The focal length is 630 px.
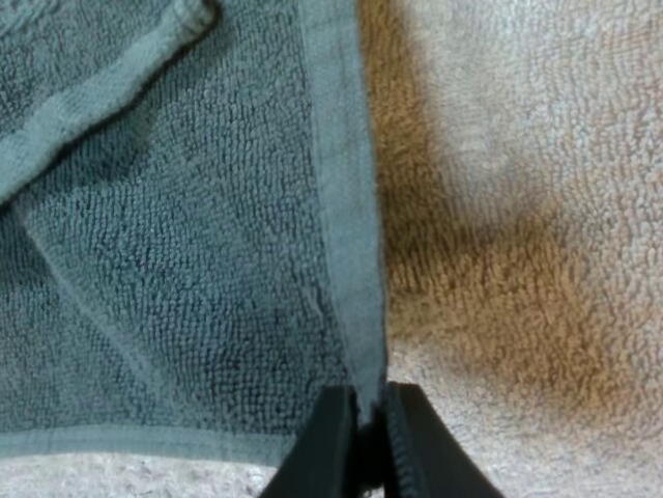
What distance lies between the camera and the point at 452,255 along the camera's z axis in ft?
0.530

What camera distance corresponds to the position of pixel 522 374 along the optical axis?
161mm

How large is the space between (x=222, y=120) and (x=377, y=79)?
0.128ft

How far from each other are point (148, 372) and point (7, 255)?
52 mm

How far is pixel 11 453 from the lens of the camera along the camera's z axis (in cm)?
17.1

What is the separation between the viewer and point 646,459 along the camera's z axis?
0.512 feet

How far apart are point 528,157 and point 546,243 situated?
0.022m

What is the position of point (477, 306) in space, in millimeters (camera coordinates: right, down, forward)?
(35, 12, 162)

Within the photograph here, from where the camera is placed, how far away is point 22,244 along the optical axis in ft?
0.542

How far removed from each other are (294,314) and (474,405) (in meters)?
0.056

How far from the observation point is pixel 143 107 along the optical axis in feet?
0.505

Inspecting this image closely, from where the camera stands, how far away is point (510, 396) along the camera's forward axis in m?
0.162

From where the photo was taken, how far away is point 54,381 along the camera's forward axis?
0.546 ft

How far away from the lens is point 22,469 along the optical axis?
6.86 inches

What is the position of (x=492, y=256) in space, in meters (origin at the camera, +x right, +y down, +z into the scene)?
(0.039, -0.001, 0.159)

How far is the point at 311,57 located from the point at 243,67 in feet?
0.055

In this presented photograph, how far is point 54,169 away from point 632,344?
15.0 cm

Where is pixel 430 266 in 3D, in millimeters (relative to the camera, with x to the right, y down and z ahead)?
(24, 2, 163)
